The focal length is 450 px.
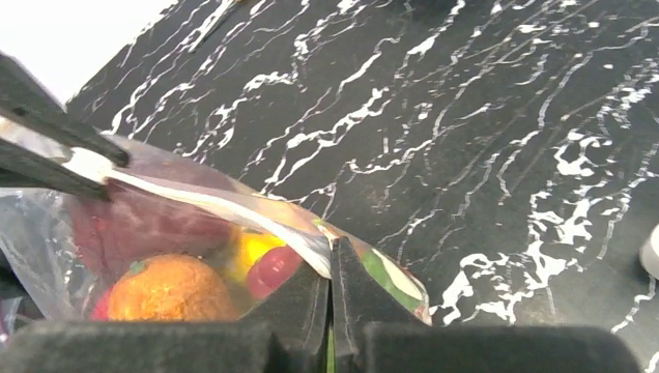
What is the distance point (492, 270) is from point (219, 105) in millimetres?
354

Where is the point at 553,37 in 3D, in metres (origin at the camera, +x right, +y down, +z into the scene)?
(0.208, -0.138, 0.411)

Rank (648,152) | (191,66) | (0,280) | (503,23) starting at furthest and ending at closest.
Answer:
(191,66) → (503,23) → (0,280) → (648,152)

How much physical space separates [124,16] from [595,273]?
67.8 centimetres

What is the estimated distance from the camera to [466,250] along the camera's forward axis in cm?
35.8

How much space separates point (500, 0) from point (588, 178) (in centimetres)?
21.1

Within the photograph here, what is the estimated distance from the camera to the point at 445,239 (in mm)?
368

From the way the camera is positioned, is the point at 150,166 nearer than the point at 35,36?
Yes

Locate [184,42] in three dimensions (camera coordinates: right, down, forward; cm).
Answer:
(-19.4, -19.2, 60.5)

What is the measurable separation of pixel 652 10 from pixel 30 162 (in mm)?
474

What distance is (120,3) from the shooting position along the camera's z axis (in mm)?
651

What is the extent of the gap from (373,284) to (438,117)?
0.341 meters

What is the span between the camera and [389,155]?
0.420 meters

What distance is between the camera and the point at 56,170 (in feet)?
0.520

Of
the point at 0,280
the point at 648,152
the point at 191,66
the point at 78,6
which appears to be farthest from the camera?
the point at 78,6

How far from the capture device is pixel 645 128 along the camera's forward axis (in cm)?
34.8

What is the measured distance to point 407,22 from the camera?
0.481 meters

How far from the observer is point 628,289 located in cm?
30.6

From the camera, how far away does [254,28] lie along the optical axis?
0.567 m

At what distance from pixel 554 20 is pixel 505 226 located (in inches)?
8.34

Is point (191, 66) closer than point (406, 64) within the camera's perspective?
No

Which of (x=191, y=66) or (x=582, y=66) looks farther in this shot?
(x=191, y=66)

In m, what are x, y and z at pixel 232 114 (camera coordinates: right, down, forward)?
(-0.111, -0.082, 0.517)
